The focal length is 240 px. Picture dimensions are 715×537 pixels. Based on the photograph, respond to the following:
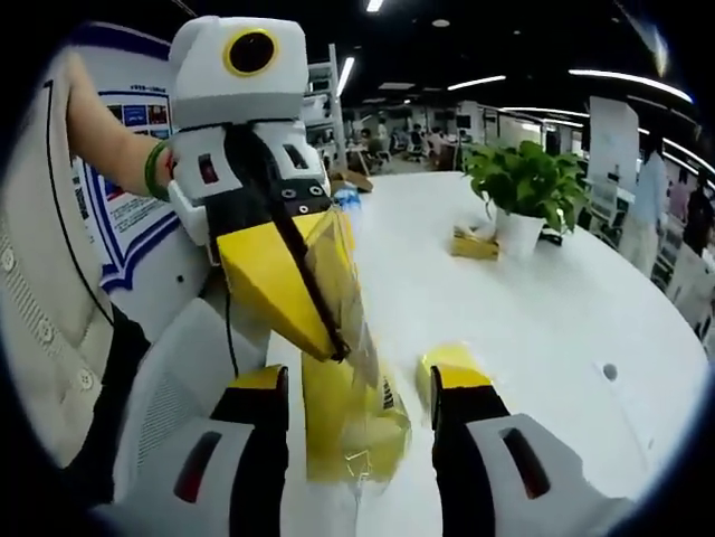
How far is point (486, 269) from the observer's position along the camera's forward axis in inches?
21.23

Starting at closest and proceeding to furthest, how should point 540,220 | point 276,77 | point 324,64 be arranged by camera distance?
point 276,77 < point 540,220 < point 324,64

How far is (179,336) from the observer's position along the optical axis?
252mm

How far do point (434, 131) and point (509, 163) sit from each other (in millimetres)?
5508

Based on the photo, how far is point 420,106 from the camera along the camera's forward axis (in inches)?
182.83

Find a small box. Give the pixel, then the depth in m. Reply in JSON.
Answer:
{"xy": [477, 241], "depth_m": 0.556}

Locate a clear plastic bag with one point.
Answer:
(355, 408)

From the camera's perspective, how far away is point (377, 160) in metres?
5.017

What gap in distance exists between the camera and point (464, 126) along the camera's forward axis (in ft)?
14.670

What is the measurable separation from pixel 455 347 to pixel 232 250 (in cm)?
33.7

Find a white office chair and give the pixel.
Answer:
[168,392]

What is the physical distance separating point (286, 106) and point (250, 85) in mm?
28

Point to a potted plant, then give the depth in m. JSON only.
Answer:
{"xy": [525, 168], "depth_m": 0.422}

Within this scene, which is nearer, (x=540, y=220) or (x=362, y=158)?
(x=540, y=220)

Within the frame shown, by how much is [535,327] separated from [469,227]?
322 millimetres

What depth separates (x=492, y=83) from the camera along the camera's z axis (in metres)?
3.548

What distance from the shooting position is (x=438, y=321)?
419 mm

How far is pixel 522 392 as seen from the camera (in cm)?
25.7

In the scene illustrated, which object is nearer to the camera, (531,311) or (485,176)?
(531,311)

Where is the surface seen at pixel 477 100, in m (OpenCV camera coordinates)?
(2.753, -3.831, 3.981)

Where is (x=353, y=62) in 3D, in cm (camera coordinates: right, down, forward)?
(-10.3, -373.9, 315.8)
